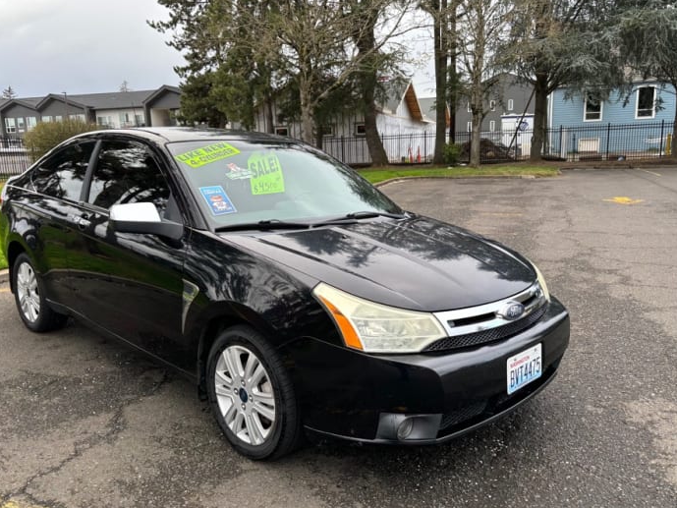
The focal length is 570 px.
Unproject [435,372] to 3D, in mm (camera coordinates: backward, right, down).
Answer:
(-2321, 399, 488)

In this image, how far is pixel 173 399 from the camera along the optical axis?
3518 mm

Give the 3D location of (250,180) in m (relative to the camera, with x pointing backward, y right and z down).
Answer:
(-3.51, -0.54, -0.45)

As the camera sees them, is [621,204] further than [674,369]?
Yes

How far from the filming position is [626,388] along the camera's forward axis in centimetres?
352

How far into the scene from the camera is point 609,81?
23272 mm

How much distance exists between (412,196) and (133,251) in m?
11.1

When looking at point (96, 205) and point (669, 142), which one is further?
point (669, 142)

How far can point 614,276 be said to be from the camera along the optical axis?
6.17 metres

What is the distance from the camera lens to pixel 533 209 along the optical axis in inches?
447

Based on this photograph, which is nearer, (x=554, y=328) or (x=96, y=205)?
(x=554, y=328)

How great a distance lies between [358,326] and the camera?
2.38m

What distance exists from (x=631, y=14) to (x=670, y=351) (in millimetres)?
22099

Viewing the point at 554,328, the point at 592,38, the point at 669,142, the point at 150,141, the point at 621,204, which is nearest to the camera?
the point at 554,328

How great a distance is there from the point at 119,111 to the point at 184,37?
3175 centimetres

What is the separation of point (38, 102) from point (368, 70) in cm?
5047

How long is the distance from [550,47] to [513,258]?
69.7 feet

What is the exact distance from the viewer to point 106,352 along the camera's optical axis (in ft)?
14.0

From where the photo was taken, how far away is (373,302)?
96.1 inches

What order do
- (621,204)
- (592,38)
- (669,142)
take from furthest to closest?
1. (669,142)
2. (592,38)
3. (621,204)

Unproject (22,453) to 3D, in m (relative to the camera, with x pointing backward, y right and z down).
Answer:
(-2.95, -1.65, 1.04)

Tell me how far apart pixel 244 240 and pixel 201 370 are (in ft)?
2.44

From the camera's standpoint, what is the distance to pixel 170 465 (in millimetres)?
2806
